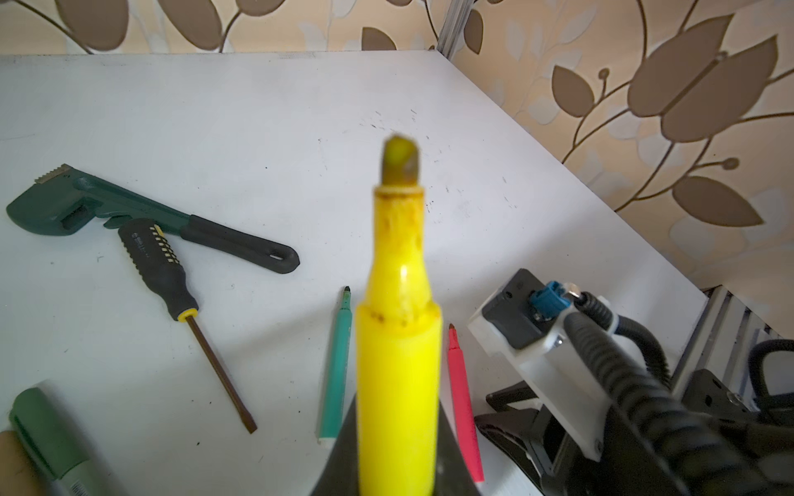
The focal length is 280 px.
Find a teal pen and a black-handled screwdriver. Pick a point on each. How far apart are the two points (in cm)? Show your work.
Teal pen: at (340, 339), depth: about 23.6 cm
Black-handled screwdriver: at (161, 269), depth: about 21.7 cm
Gap across the image: about 14.8 cm
Depth gap = 23.6 - 21.7 = 1.9 cm
Distance = sqrt(gap across the image^2 + depth gap^2) = sqrt(14.8^2 + 1.9^2) = 14.9 cm
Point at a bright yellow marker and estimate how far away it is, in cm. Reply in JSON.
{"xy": [398, 398], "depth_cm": 4.4}
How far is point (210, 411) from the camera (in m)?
0.198
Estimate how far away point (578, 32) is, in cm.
50.5
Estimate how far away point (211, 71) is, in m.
0.409
